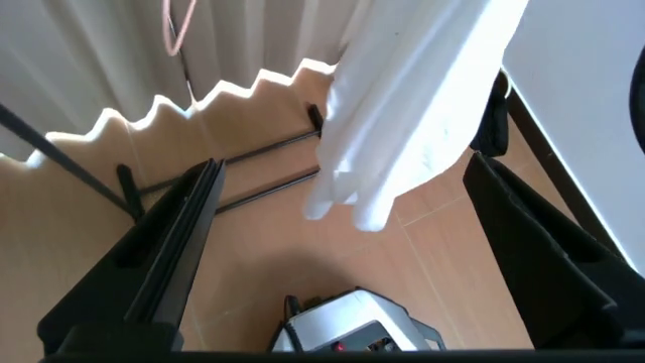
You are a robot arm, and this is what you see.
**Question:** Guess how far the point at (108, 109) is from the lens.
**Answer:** About 45.3 in

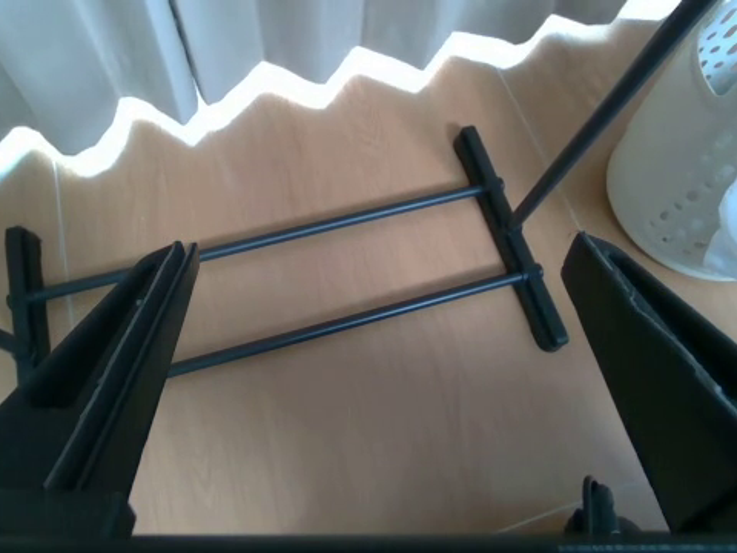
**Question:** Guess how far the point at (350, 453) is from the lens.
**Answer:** About 28.0 in

